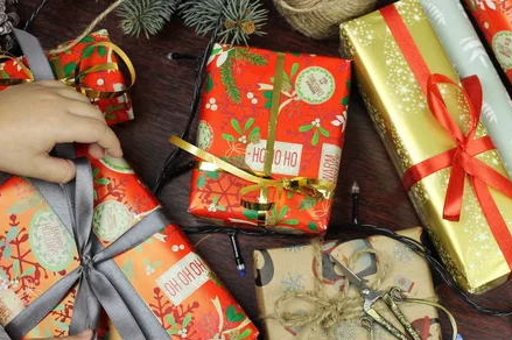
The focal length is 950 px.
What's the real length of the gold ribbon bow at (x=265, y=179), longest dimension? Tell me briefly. Roughly 0.129 m at its longest.
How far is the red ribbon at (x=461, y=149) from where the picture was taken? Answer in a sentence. It's about 0.754 m away.
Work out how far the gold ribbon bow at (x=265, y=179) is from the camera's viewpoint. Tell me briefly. About 0.748 m.
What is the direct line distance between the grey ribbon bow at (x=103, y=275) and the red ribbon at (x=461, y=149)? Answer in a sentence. It comes to 0.296 m.
